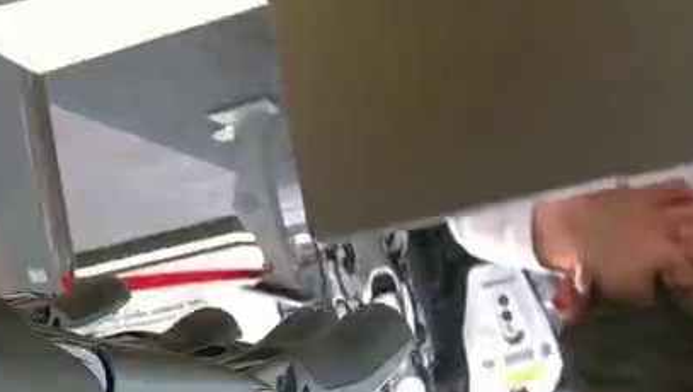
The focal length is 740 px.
The spot at (x=443, y=353) has a depth from the camera of 213.3 cm.
Taking depth into account, the spot at (x=515, y=118) and the spot at (x=479, y=164) are 2.8 cm apart.
From the viewpoint of this photo, the spot at (x=532, y=312) is 213.4 cm away.
The image puts the spot at (x=544, y=121) at a depth of 34.4 cm.
The z-distance from the camera to the spot at (x=515, y=118) is 34.7 cm.
In camera coordinates, the spot at (x=339, y=72) has a depth of 37.0 cm.
From the lens, the spot at (x=361, y=169) is about 34.6 cm away.
The camera's distance to the spot at (x=479, y=164) comes out to 33.9 cm.
